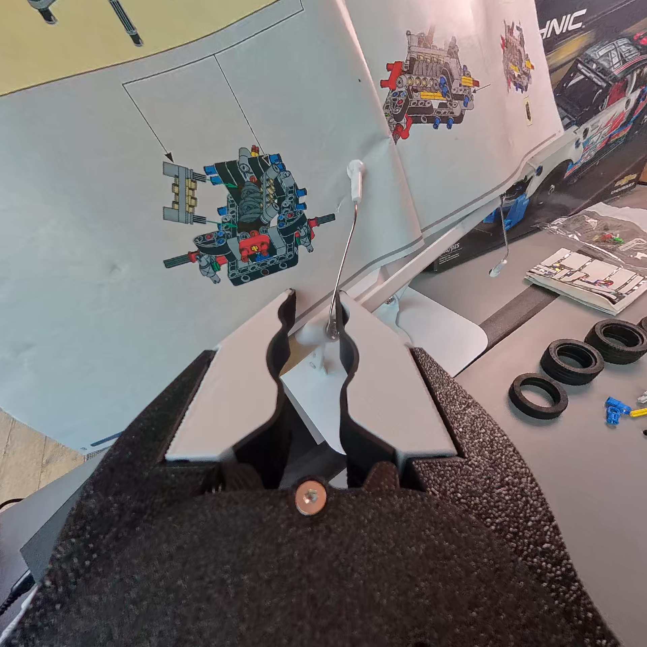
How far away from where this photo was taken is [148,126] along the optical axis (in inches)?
4.58

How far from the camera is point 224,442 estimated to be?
65mm

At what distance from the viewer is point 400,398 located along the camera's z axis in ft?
0.253

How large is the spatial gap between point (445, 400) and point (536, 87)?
29.5 centimetres

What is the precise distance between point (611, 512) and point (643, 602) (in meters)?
0.048

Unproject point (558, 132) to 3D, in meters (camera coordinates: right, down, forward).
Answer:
(0.213, -0.173, 0.246)

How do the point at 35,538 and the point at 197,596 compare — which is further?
the point at 35,538

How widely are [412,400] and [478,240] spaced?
403 mm

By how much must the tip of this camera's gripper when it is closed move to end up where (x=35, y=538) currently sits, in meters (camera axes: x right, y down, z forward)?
(-0.254, 0.204, 0.087)

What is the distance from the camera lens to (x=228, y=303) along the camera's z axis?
14.1 centimetres

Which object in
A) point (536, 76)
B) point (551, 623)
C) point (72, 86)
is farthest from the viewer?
point (536, 76)

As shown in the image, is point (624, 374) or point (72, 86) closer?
point (72, 86)

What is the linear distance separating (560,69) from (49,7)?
0.411 meters

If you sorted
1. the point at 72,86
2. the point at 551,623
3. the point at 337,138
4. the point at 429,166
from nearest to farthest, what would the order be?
1. the point at 551,623
2. the point at 72,86
3. the point at 337,138
4. the point at 429,166

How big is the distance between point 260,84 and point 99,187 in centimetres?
8.5

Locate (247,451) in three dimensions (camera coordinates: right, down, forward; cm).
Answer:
(-1.8, 3.1, 6.5)

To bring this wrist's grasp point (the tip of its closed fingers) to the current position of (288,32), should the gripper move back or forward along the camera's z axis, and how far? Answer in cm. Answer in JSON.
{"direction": "back", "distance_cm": 2.9}

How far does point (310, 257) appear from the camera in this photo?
15.4 centimetres

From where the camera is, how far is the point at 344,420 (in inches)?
2.91

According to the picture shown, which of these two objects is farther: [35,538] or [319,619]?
[35,538]

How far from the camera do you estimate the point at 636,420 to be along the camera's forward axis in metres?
0.237

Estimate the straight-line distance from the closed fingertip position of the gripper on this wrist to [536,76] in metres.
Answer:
0.267

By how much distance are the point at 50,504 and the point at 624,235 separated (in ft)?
2.501

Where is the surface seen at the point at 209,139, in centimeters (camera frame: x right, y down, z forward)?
(-5.2, -8.5, 12.5)

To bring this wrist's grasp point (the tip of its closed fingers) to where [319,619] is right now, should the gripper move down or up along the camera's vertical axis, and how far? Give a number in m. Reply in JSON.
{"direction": "down", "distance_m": 0.056}

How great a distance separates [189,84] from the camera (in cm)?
11.8

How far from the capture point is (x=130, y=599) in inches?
1.57
